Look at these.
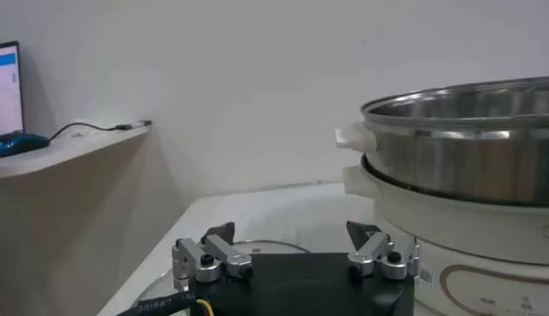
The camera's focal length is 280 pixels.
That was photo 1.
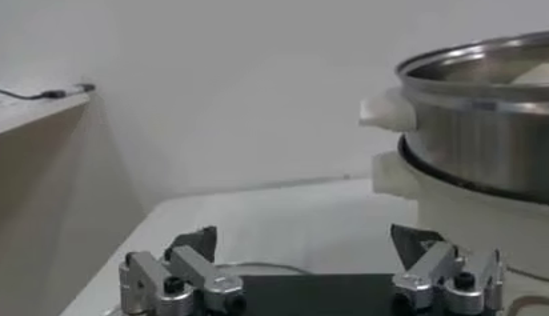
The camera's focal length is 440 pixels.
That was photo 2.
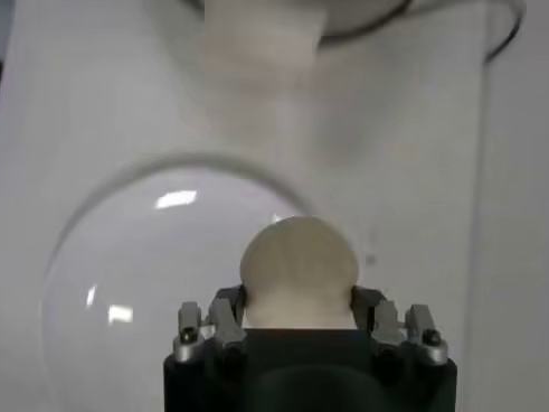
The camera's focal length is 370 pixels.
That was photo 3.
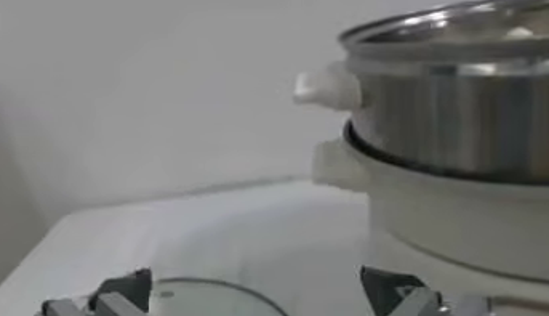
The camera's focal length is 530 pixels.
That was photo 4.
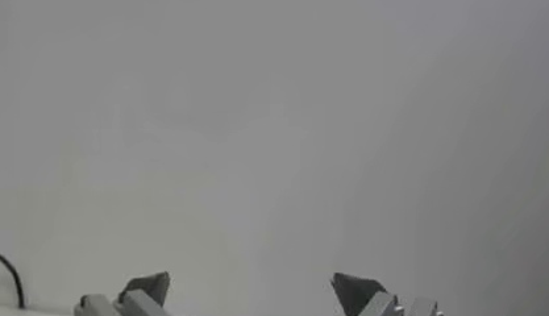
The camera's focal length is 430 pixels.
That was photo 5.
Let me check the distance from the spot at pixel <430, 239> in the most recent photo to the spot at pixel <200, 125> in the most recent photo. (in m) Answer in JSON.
{"result_m": 0.319}
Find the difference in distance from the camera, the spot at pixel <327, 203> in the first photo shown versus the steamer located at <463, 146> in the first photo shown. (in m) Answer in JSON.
{"result_m": 0.380}
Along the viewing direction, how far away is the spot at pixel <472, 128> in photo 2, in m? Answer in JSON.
{"result_m": 0.274}
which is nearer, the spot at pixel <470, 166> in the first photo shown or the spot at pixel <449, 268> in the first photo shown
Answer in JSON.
{"result": "spot at pixel <470, 166> in the first photo shown"}
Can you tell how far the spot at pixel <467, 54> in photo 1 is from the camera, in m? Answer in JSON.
{"result_m": 0.603}
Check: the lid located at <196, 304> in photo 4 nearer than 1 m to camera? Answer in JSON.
{"result": true}
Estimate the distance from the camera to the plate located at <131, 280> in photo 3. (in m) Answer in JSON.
{"result_m": 0.401}
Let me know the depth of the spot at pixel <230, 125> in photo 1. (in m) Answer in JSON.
{"result_m": 0.698}
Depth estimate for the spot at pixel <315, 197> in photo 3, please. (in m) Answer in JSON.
{"result_m": 0.452}
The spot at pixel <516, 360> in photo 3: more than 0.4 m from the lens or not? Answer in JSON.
{"result": true}
